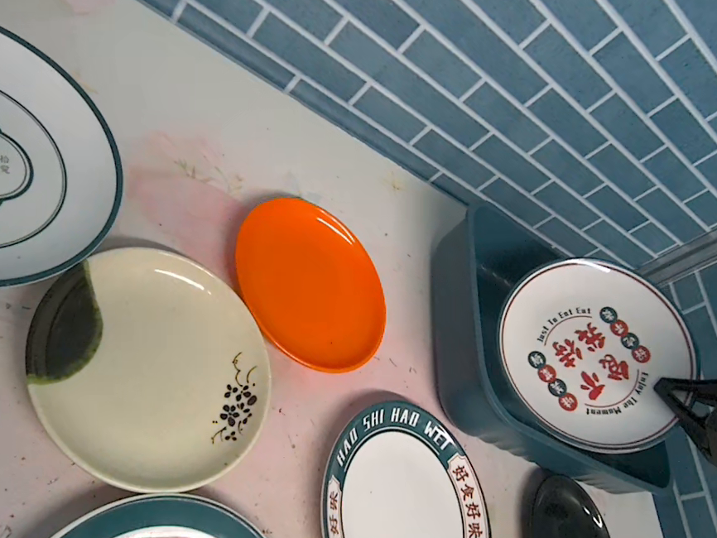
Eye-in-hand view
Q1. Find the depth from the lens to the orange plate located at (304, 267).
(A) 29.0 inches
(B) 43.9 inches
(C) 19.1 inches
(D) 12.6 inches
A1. (C) 19.1 inches

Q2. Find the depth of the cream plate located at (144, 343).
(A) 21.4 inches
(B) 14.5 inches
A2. (B) 14.5 inches

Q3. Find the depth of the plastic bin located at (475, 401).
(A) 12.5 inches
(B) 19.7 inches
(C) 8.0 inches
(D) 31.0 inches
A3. (B) 19.7 inches

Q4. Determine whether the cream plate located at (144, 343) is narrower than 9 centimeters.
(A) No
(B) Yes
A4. (A) No

